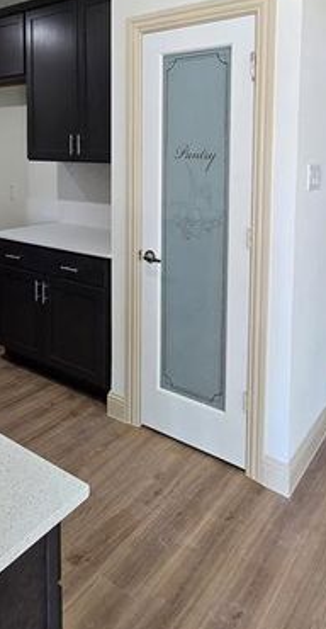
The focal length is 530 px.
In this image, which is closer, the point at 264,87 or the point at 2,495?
the point at 2,495

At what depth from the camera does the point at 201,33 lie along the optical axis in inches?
84.8

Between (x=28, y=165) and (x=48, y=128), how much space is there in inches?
39.3

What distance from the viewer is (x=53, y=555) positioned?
92 centimetres

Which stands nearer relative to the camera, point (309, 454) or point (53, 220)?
point (309, 454)

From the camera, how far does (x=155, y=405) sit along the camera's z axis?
2795mm

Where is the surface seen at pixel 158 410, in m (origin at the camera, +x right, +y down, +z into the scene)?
(-0.02, 0.48, 2.79)

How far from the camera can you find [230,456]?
2.54m

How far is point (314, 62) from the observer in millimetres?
2078

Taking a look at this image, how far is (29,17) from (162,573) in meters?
3.18

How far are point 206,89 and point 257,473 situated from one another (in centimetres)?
171

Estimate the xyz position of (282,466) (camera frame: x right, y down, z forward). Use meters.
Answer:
(0.51, 0.63, 2.35)

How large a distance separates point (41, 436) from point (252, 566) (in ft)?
4.06

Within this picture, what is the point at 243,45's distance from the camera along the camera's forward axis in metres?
2.04

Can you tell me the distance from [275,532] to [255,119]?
5.31 feet

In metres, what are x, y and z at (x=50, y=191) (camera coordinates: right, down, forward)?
(-0.89, -0.97, 4.03)

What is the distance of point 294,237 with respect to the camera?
212cm

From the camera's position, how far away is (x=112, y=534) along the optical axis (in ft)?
7.04

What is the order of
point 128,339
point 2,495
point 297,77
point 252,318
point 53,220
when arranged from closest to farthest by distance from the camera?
point 2,495 → point 297,77 → point 252,318 → point 128,339 → point 53,220

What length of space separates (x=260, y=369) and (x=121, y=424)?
935 millimetres

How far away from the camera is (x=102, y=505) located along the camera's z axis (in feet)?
7.53

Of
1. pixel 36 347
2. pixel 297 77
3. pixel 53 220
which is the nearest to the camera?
pixel 297 77
